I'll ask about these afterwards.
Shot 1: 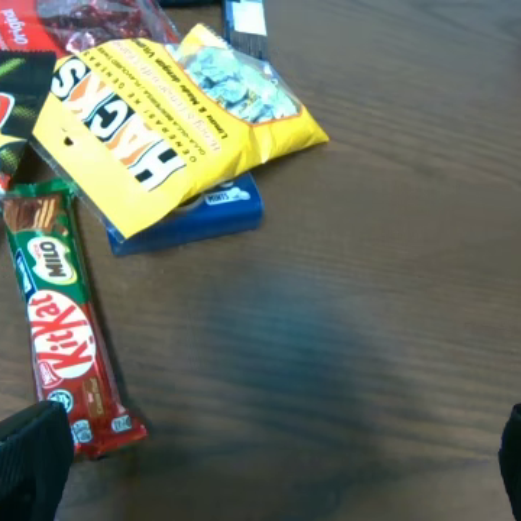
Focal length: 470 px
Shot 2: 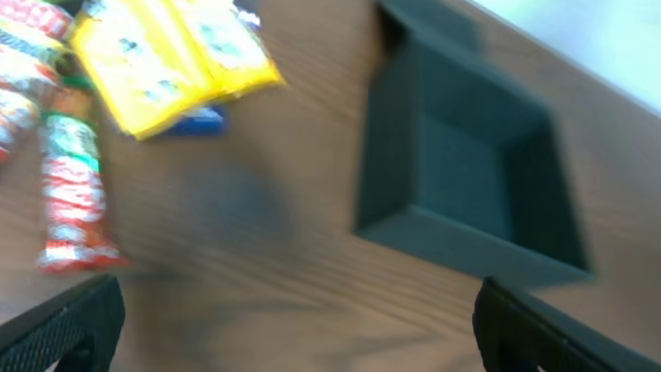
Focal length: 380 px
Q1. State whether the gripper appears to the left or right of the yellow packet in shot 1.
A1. right

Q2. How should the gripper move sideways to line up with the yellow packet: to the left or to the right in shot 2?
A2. left

